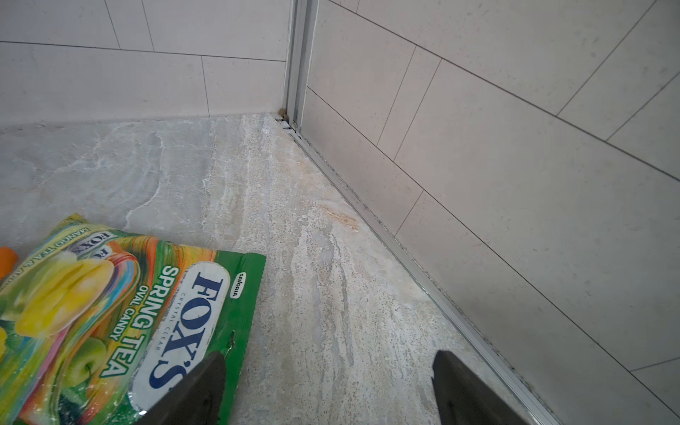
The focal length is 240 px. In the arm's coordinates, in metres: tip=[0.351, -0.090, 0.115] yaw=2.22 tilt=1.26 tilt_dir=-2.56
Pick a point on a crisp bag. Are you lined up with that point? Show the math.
Crisp bag: at (119, 306)
Going straight down, the gripper lands at: (296, 417)
Offset right in the image ≈ -0.131 m
Offset up in the image ≈ 0.053 m
Image right, in the arm's axes = (cos(yaw), sin(yaw)) = (cos(2.22), sin(2.22)) = (-0.605, 0.797)
Image up, in the arm's axes = (-sin(yaw), cos(yaw)) = (-0.797, -0.605)
Move = offset right × image right + offset up × image up = -0.131 × (-0.605, 0.797) + 0.053 × (-0.797, -0.605) = (0.037, -0.136) m
Target = tip + move = (0.351, -0.090) + (0.037, -0.136) = (0.388, -0.226) m
Length of the move = √(0.037² + (-0.136)²) = 0.141 m
Lined up (within 0.02 m)? 0.141 ≥ 0.02, so no
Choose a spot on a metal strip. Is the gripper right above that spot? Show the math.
Metal strip: at (522, 396)
Going straight down, the gripper lands at: (296, 417)
Offset right in the image ≈ 0.218 m
Offset up in the image ≈ 0.021 m
Image right, in the arm's axes = (cos(yaw), sin(yaw)) = (cos(2.22), sin(2.22)) = (-0.605, 0.797)
Image up, in the arm's axes = (-sin(yaw), cos(yaw)) = (-0.797, -0.605)
Move = offset right × image right + offset up × image up = 0.218 × (-0.605, 0.797) + 0.021 × (-0.797, -0.605) = (-0.149, 0.161) m
Target = tip + move = (0.351, -0.090) + (-0.149, 0.161) = (0.202, 0.071) m
Length of the move = √((-0.149)² + 0.161²) = 0.219 m
Lined up (within 0.02 m)? 0.219 ≥ 0.02, so no
